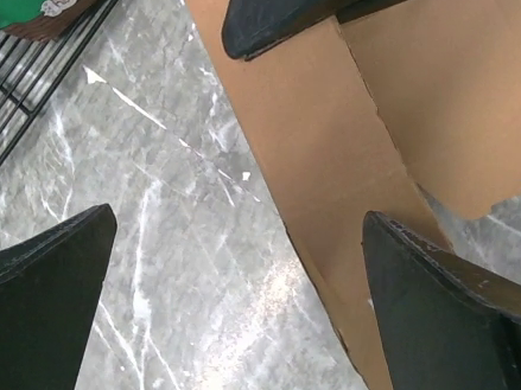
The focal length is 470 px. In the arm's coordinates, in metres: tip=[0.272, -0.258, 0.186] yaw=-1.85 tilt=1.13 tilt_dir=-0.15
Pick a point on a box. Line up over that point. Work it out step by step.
Box: at (429, 94)
Where the gripper would land: (315, 250)
Error right in the image ≈ 0.077 m
Error up in the image ≈ 0.097 m
Image right, in the arm's axes = (cos(yaw), sin(yaw)) = (cos(-1.85), sin(-1.85)) = (-0.276, -0.961)
Image up, in the arm's axes = (-sin(yaw), cos(yaw)) = (0.961, -0.276)
Move = error right × image right + error up × image up = 0.077 × (-0.276, -0.961) + 0.097 × (0.961, -0.276) = (0.072, -0.101) m
New position = tip + move = (0.272, -0.258) + (0.072, -0.101) = (0.344, -0.359) m
Length of the move = √(0.072² + (-0.101)²) = 0.124 m
Lined up already (within 0.02 m)? 0.124 ≥ 0.02, so no
